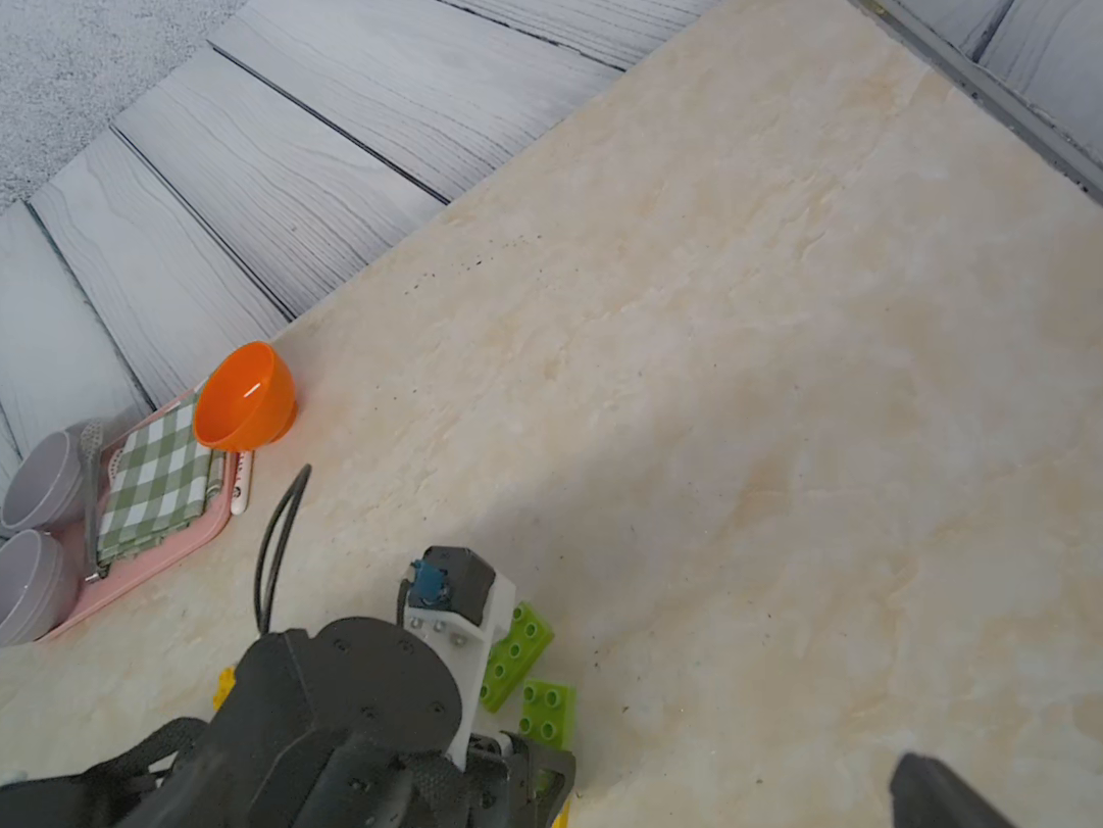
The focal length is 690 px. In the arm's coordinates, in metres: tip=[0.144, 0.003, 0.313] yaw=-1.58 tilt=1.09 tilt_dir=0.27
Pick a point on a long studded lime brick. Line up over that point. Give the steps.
Long studded lime brick: pixel (509, 666)
Spot straight below the gripper: (879, 827)
Gap right in the picture ≈ -0.207 m
Gap up in the picture ≈ 0.083 m
Picture right, in the arm's axes = (cos(yaw), sin(yaw)) = (cos(-1.58), sin(-1.58)) = (-0.009, -1.000)
Picture up, in the arm's axes = (-sin(yaw), cos(yaw)) = (1.000, -0.009)
Move = gap right × picture right + gap up × picture up = -0.207 × (-0.009, -1.000) + 0.083 × (1.000, -0.009) = (0.085, 0.206) m
Target = tip + move = (0.144, 0.003) + (0.085, 0.206) = (0.229, 0.209) m
Length of the move = √(0.085² + 0.206²) = 0.223 m
Lined up to begin with (within 0.02 m)? 0.223 ≥ 0.02, so no
